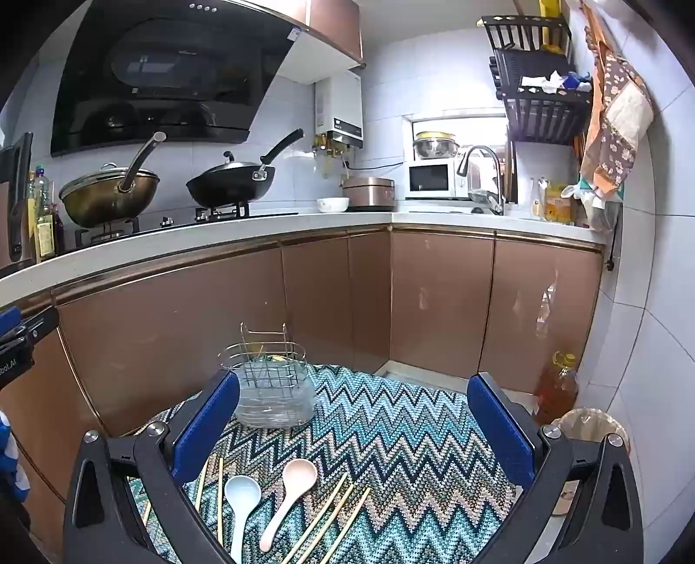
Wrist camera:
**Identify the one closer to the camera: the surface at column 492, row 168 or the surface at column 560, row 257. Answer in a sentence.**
The closer one is the surface at column 560, row 257.

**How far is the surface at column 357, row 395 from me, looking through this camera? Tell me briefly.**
Estimated at 501 mm.

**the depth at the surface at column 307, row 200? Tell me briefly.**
1455 mm or so.

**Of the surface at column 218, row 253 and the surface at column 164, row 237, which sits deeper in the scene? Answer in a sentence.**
The surface at column 218, row 253 sits farther back.

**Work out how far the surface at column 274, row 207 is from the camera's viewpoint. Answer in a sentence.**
It's 1278 mm away.

